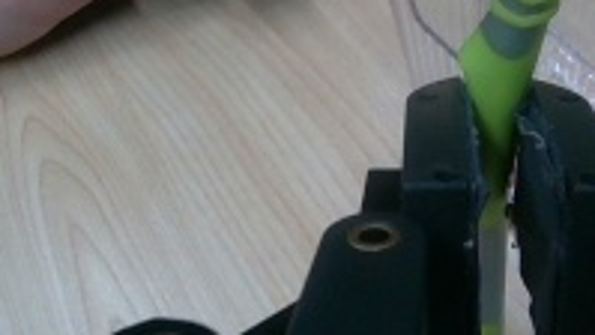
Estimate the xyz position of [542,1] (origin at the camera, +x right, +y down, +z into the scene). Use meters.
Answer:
(0.032, -0.022, 0.081)

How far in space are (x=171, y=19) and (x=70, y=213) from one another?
110mm

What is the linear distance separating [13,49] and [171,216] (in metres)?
0.122

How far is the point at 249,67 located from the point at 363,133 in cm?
7.0

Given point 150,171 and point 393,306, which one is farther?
point 150,171

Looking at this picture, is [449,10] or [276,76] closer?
[449,10]

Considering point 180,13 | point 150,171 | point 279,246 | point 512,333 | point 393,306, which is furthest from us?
point 180,13

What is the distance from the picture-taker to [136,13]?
1.174 ft

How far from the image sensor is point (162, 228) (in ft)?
0.960

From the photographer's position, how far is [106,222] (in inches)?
11.83

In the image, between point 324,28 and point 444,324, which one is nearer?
point 444,324

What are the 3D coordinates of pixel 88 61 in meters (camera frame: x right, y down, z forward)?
(-0.103, -0.054, 0.349)

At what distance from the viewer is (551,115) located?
8.7 centimetres

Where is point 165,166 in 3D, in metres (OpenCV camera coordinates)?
(-0.056, -0.001, 0.307)

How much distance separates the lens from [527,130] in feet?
0.292

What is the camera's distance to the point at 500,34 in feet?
0.282

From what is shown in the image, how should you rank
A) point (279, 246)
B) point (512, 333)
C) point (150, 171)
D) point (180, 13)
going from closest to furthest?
point (512, 333)
point (279, 246)
point (150, 171)
point (180, 13)

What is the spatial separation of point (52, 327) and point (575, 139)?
0.818 ft

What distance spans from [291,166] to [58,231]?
102 mm

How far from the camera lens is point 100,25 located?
35.8 cm

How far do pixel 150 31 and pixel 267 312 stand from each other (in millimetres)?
165

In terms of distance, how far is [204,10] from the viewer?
348 millimetres

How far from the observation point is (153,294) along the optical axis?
280 millimetres
